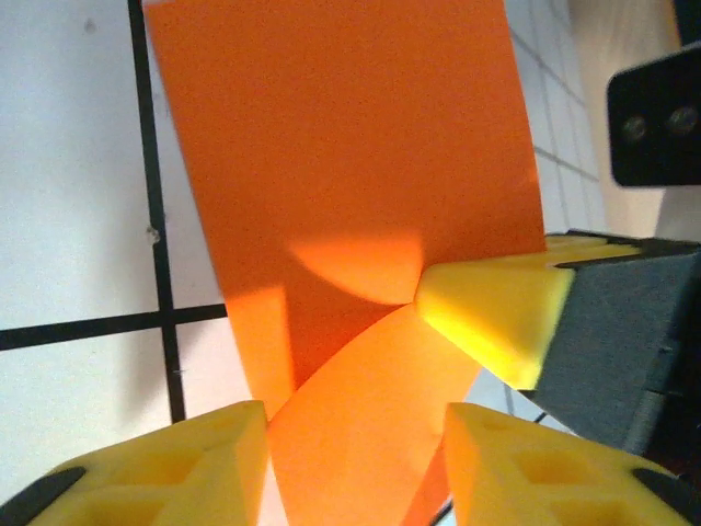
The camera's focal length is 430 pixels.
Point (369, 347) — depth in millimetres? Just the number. 130
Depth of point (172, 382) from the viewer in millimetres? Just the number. 107
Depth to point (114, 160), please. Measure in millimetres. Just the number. 104
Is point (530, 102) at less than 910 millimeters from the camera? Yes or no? Yes
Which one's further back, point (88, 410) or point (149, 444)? point (88, 410)
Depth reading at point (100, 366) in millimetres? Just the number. 95
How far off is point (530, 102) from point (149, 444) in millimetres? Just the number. 403
